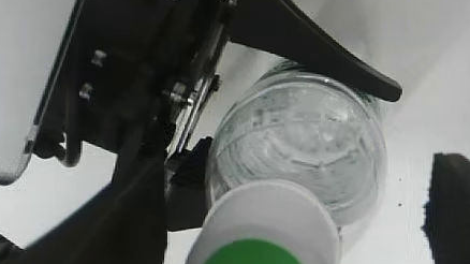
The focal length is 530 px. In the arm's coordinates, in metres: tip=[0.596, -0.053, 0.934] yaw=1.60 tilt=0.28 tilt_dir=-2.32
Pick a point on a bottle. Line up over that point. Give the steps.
Bottle: at (299, 132)
Where the gripper would land: (299, 195)
Gap right in the picture: about -0.009 m
Gap up in the picture: about -0.002 m
Picture right, in the arm's axes = (cos(yaw), sin(yaw)) = (cos(1.60), sin(1.60)) = (-0.029, 1.000)
Picture up, in the arm's axes = (-sin(yaw), cos(yaw)) = (-1.000, -0.029)
Move = gap right * picture right + gap up * picture up = -0.009 * (-0.029, 1.000) + (-0.002) * (-1.000, -0.029) = (0.002, -0.009) m
New position = tip + move = (0.596, -0.053) + (0.002, -0.009) = (0.598, -0.062) m
Distance to move = sqrt(0.002^2 + (-0.009)^2) = 0.009 m
Lined up before moving (within 0.02 m)? 0.009 < 0.02, so yes
